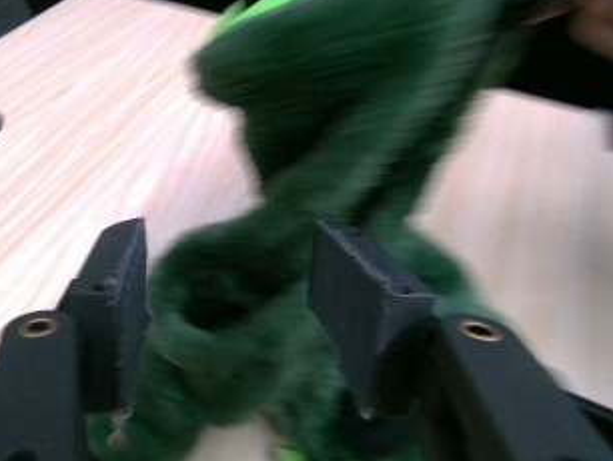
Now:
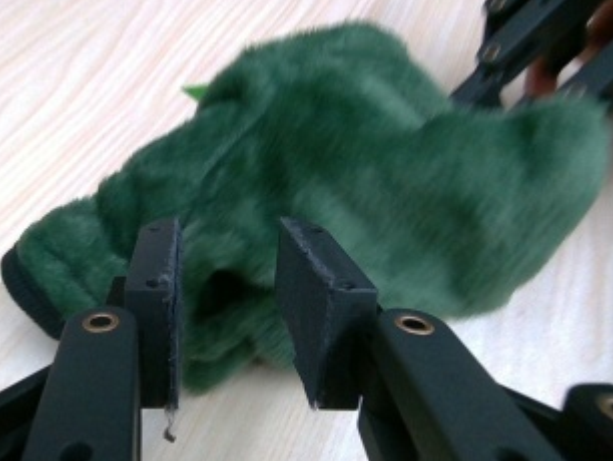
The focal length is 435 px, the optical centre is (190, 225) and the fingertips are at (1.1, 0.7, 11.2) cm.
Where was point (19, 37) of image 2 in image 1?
[69, 170]
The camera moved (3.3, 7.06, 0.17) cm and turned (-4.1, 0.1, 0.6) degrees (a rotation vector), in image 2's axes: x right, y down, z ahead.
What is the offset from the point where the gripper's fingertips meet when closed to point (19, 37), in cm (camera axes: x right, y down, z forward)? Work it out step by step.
Match in image 1: (69, 170)
Lens distortion: small
Corrected for the turn = (69, 170) rotated by (4.1, -0.1, -0.6) degrees = (66, 139)
Parallax in y = 139 − 37 = 102 px
Pixels from centre = 139 − 225 = -86 px
Depth = (focal length × move down − pixels from centre × move ahead) / parallax = (435 × 7.06 − (-86) × 0.17) / 102 = (3071.1 − (-14.62)) / 102 = 3085.72 / 102 = 30.3 cm
Right of the camera ≈ -12.0 cm
Down from the camera ≈ -13.2 cm
From the fingertips = (right, down, depth) − fingertips = (-12.0, -13.2, 30.3) − (1.1, 0.7, 11.2) = (-13.1, -13.9, 19.1) cm
Between the fingers? no
